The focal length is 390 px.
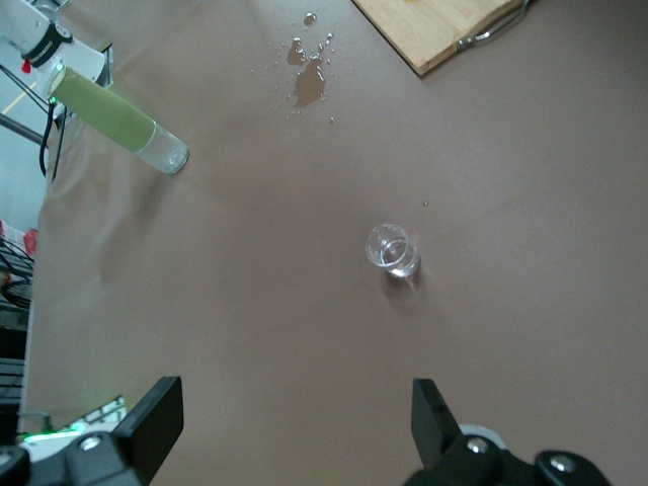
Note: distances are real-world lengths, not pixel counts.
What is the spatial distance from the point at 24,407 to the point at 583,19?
3.546ft

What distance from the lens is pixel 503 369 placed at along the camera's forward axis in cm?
38.6

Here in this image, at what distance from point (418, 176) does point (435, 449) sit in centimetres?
42.5

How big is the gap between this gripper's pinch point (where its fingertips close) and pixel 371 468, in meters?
0.310

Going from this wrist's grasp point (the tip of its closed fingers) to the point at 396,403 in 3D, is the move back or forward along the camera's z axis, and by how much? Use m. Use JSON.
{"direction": "forward", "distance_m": 0.258}

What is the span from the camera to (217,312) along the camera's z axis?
1.924 ft

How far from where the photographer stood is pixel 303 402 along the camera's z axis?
47.3cm

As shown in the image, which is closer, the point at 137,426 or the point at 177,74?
the point at 137,426

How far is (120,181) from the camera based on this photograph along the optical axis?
84.3 cm

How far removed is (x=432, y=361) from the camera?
0.420 meters

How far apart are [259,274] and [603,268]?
0.416 m

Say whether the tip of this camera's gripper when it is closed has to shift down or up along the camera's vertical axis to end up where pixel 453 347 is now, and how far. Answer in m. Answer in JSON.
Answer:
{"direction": "down", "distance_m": 0.050}

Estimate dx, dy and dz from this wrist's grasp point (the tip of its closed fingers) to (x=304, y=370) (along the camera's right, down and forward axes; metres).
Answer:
(-0.017, 0.096, 0.324)

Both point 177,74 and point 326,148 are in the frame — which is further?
point 177,74

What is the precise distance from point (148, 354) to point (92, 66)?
0.863 meters

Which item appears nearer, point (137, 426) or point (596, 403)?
point (137, 426)

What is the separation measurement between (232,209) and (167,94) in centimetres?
41.8

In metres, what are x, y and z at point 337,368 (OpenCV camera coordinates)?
(0.013, 0.147, 0.468)

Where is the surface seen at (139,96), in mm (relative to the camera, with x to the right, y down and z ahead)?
(-454, -358, 941)

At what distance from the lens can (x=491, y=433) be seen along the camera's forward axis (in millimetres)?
371

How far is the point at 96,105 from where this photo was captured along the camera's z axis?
0.613 metres

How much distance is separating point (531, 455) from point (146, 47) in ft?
3.865

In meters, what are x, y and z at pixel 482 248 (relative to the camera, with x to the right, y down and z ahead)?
(0.174, 0.004, 0.436)

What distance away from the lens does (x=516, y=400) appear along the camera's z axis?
1.220ft

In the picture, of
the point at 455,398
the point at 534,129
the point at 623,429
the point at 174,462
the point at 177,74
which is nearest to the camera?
the point at 623,429

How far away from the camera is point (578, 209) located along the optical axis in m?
0.404

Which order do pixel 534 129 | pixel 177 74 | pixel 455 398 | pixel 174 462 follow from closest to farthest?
pixel 455 398 → pixel 534 129 → pixel 174 462 → pixel 177 74
